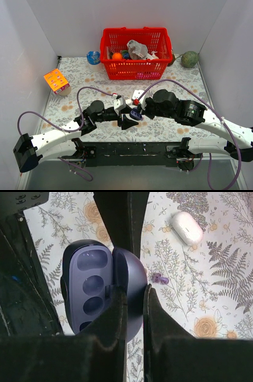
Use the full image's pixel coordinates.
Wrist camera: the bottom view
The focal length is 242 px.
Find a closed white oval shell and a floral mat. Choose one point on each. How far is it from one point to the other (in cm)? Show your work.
Closed white oval shell: at (186, 227), depth ≈ 42.9 cm
Floral mat: at (237, 278), depth ≈ 46.6 cm
Gap across the image ≈ 14.1 cm
Depth gap = 46.6 - 42.9 = 3.7 cm
Distance = √(gap across the image² + depth gap²) = √(14.1² + 3.7²) = 14.6 cm
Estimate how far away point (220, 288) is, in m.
0.456
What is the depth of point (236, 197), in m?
0.486
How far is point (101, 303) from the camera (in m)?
0.153
